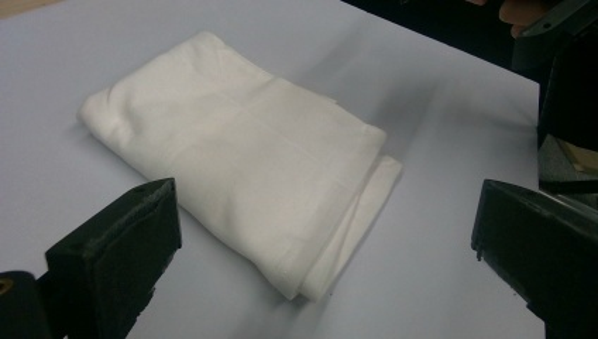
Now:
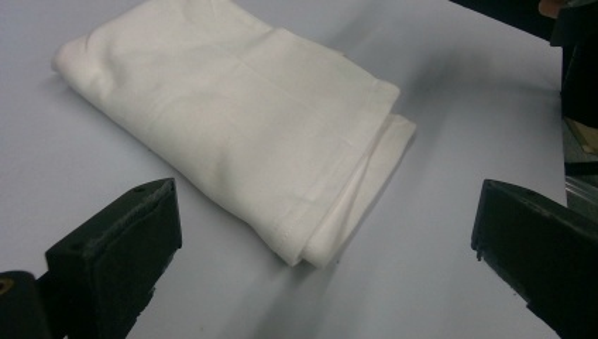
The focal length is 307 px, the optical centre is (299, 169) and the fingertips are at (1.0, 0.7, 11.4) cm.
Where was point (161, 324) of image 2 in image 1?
out of view
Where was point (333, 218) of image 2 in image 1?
[327, 254]
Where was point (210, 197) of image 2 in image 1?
[218, 237]
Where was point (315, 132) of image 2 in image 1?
[310, 175]
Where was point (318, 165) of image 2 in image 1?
[313, 206]
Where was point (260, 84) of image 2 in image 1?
[261, 130]
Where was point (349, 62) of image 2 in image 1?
[340, 109]
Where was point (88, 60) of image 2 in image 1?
[110, 111]
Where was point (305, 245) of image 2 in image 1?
[301, 281]
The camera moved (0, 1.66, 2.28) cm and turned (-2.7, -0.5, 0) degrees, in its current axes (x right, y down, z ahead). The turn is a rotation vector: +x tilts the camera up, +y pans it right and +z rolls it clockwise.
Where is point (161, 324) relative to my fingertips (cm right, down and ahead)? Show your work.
Same point in image 1: out of view, so can't triangulate
Depth ≈ 13.3 cm
Right of the camera = (x − centre x) × depth / focal length = (161 − 299) × 13.3 / 307 = -6.0 cm
Down from the camera = (y − centre y) × depth / focal length = (324 − 169) × 13.3 / 307 = 6.7 cm
Offset = (right, down, depth) − fingertips = (-6.0, 6.7, 13.3) − (1.0, 0.7, 11.4) = (-7.0, 6.0, 1.9) cm
Between the fingers? no
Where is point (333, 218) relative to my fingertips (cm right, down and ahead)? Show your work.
Same point in image 1: (327, 254)
Lens distortion: small
With the camera's turn undone = (327, 254) rotated by (2.7, 0.5, 0) degrees = (329, 239)
Shift in y = 239 − 218 = 21 px
Pixels from centre = 239 − 169 = 70 px
Depth = (focal length × move down − pixels from centre × move ahead) / shift = (307 × 1.66 − 70 × 2.28) / 21 = (509.62 − 159.6) / 21 = 350.02 / 21 = 16.7 cm
Right of the camera = (x − centre x) × depth / focal length = (333 − 299) × 16.7 / 307 = 1.8 cm
Down from the camera = (y − centre y) × depth / focal length = (218 − 169) × 16.7 / 307 = 2.7 cm
Offset = (right, down, depth) − fingertips = (1.8, 2.7, 16.7) − (1.0, 0.7, 11.4) = (0.8, 2.0, 5.3) cm
Between the fingers? no
